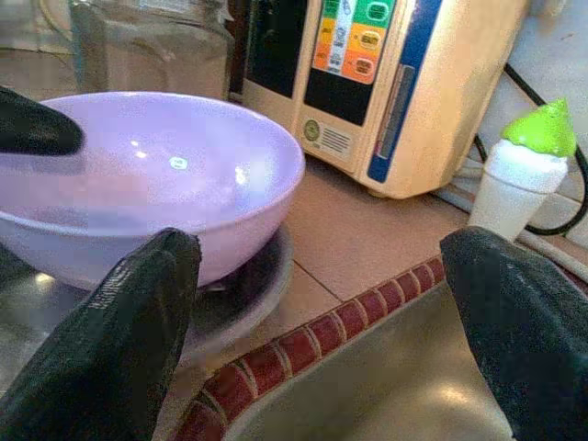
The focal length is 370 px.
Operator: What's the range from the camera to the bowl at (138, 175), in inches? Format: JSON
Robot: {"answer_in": 8.4}
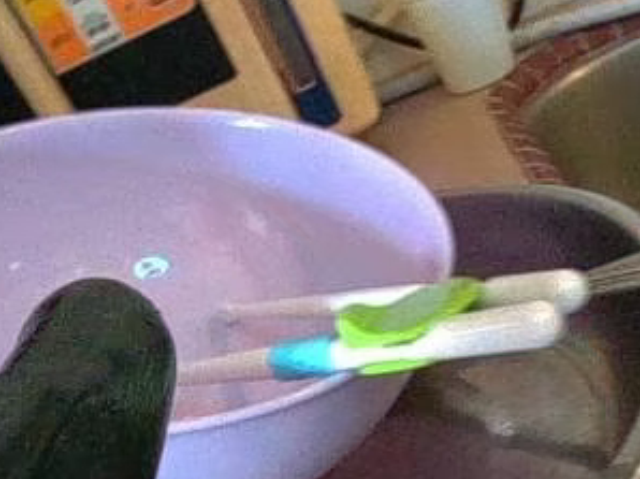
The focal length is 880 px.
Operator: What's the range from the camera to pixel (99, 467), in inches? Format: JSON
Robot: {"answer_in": 3.1}
